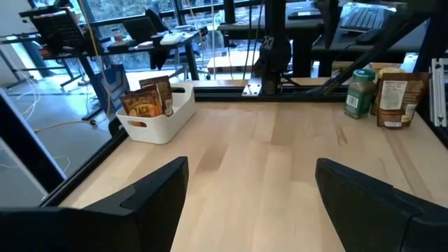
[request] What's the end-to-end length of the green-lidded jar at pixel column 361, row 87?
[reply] 0.110 m
